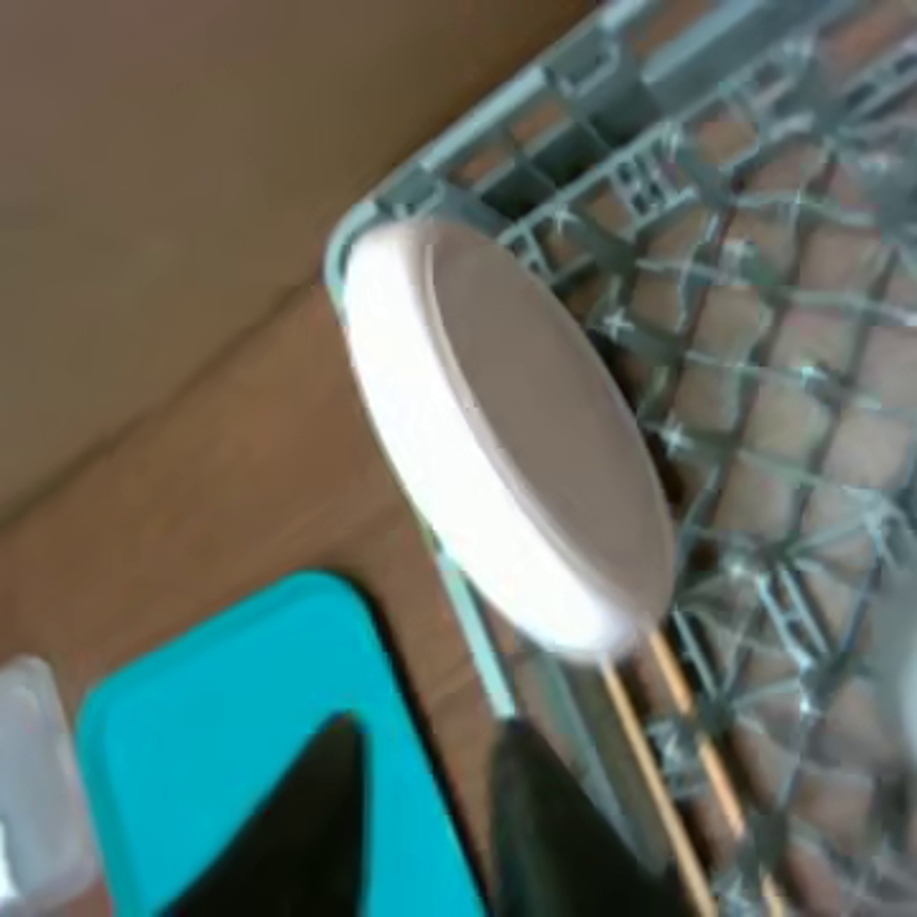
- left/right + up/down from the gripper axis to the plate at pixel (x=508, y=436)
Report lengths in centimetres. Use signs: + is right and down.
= (+2.4, +2.8)
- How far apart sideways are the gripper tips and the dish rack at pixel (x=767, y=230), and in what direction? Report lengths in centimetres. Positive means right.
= +15.6
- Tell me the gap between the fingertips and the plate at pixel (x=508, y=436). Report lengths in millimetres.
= 163
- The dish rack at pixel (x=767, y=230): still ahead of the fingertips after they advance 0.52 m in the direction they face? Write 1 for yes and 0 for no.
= 0
